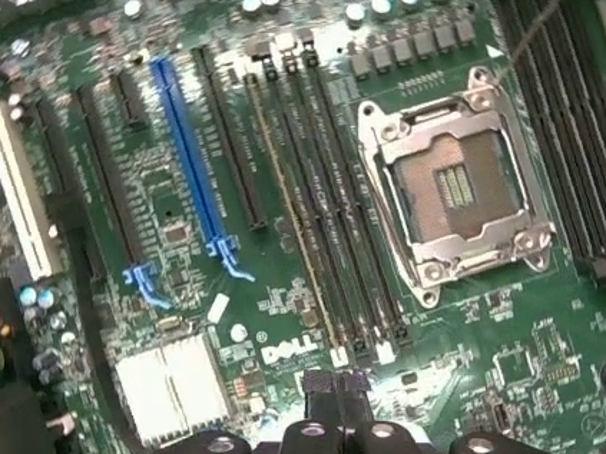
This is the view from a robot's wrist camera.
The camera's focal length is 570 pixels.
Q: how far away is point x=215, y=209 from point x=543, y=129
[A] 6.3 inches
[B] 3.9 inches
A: A
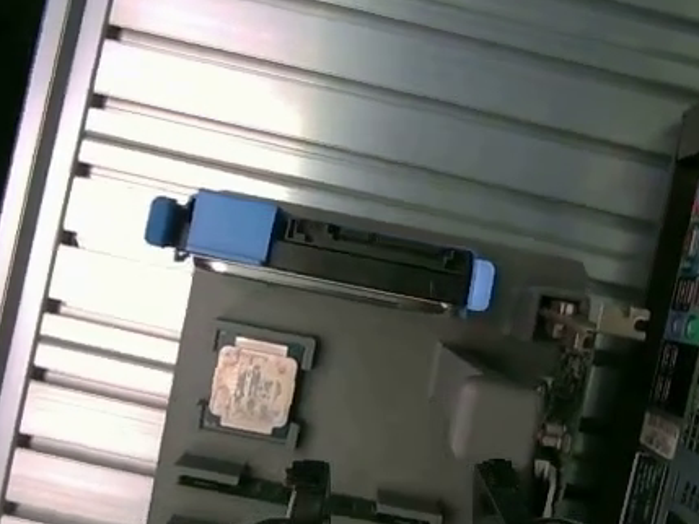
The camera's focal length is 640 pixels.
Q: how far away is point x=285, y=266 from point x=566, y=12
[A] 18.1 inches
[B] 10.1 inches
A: B
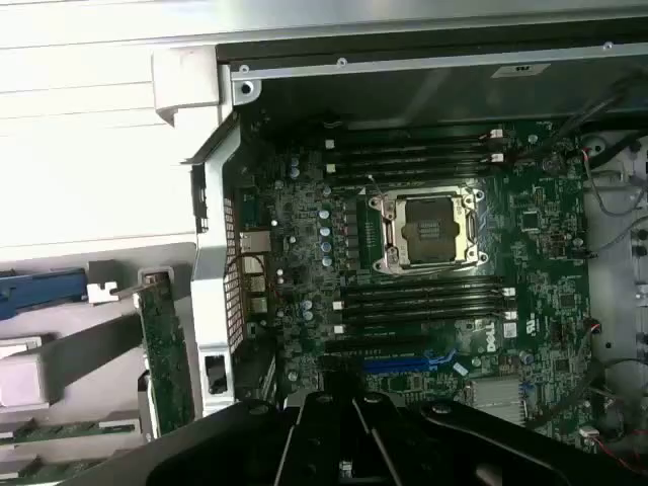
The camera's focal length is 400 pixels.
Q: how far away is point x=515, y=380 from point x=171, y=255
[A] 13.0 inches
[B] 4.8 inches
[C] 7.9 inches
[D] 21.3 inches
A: A
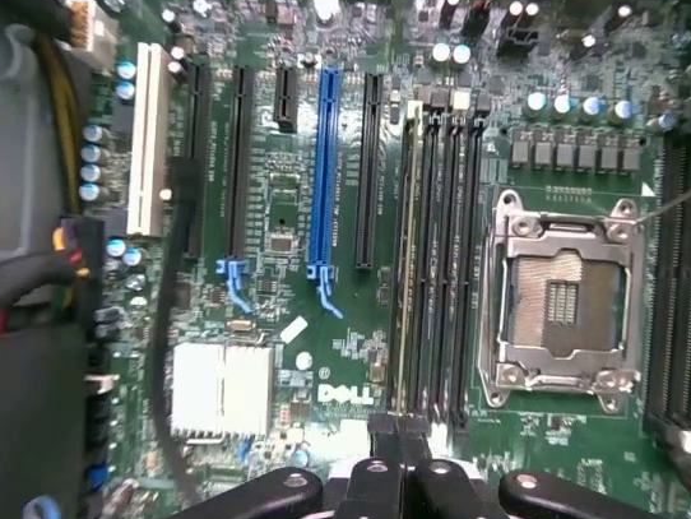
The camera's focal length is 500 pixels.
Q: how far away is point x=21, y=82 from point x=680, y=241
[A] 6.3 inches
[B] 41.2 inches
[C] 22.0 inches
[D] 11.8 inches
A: D
